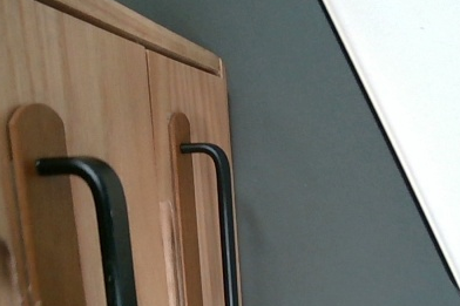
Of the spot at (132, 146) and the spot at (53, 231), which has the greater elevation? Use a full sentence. Of the spot at (132, 146) and the spot at (53, 231), the spot at (53, 231) is higher.
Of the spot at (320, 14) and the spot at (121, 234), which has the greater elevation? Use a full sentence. The one that's higher is the spot at (121, 234).
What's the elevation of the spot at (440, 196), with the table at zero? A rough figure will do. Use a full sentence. Relative to the table, the height of the spot at (440, 196) is 0 millimetres.
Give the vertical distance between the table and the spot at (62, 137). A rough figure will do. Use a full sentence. The spot at (62, 137) is 250 millimetres above the table.
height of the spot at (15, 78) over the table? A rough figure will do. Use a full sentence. Measured up from the table, the spot at (15, 78) is at 271 millimetres.
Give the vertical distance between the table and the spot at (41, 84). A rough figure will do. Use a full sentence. Measured up from the table, the spot at (41, 84) is at 257 millimetres.
